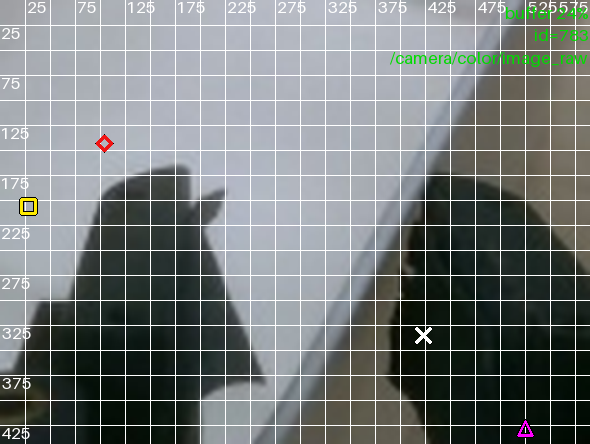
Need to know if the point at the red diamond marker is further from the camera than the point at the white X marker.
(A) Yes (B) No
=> (A)
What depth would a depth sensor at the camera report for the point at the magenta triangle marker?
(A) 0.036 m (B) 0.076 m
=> (B)
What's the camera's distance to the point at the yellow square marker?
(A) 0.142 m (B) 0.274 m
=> (B)
